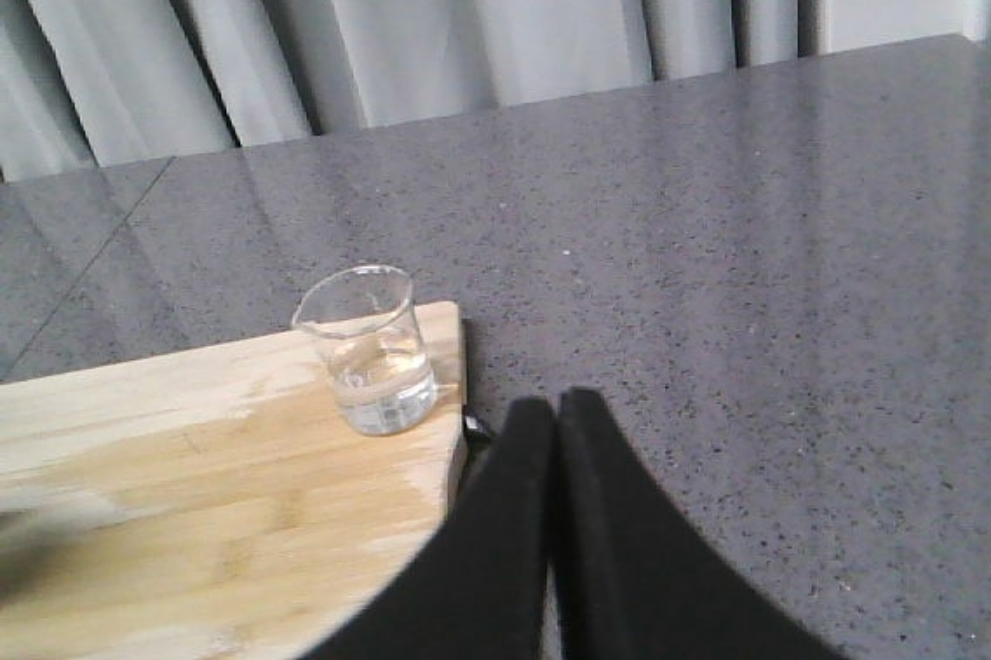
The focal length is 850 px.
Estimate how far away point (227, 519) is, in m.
0.350
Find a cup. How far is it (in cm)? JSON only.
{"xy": [357, 312], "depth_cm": 37.2}
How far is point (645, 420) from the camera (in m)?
0.387
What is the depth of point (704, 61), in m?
0.725
